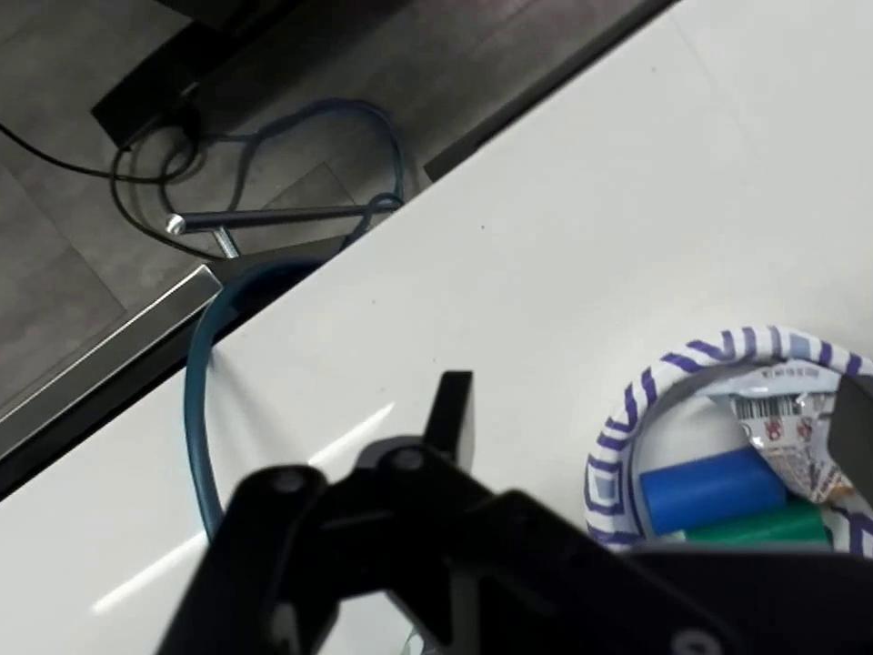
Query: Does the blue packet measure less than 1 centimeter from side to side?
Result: No
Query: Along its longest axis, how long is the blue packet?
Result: Approximately 6.0 centimeters
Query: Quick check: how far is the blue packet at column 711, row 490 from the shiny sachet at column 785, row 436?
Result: Approximately 4.2 centimeters
